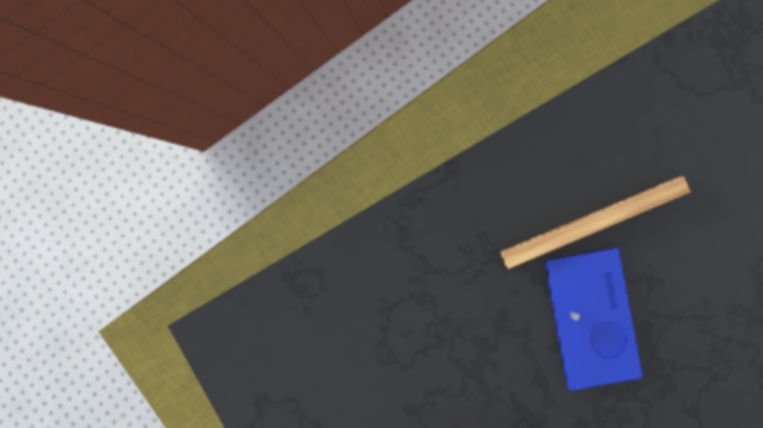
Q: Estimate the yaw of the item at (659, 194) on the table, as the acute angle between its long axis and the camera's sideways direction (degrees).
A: 22 degrees
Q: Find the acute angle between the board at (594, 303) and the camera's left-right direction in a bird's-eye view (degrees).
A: 80 degrees
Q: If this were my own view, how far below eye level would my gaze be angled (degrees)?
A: 84 degrees
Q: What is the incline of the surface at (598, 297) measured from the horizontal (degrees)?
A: 1 degree
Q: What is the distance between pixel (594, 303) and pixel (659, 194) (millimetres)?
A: 102 millimeters
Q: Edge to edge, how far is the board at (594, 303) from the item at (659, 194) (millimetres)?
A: 7 millimeters
